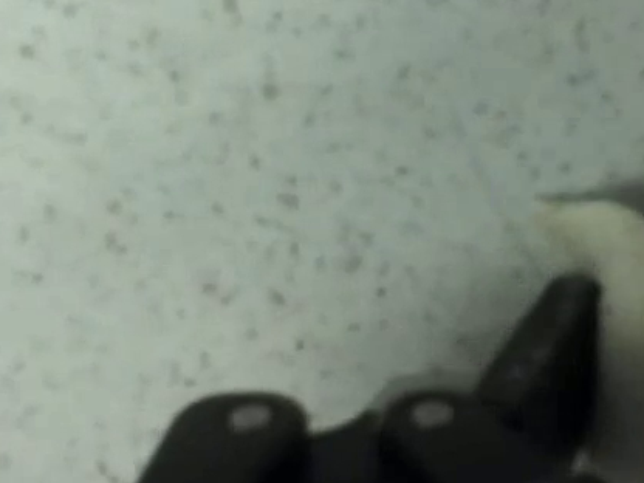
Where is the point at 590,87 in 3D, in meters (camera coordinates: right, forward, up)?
(0.036, 0.149, 0.021)

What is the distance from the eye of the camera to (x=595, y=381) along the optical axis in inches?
6.07

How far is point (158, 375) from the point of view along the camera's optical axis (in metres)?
0.174

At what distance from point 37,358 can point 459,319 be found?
0.201ft

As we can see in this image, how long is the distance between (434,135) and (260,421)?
0.052 m

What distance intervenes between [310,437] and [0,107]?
7.2 centimetres

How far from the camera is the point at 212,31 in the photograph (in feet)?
0.513

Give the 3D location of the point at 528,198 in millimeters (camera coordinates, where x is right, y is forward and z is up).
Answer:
(29, 156, 6)

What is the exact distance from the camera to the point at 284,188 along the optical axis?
0.162 m

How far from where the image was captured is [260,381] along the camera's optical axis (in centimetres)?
17.2

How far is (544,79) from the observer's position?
150 mm

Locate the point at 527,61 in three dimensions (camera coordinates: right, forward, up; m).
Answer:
(0.027, 0.150, 0.024)

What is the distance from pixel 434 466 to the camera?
0.366 feet

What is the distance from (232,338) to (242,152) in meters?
0.028

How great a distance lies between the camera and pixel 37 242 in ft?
0.560

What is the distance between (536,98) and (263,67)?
0.037 meters

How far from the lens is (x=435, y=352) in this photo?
166 mm
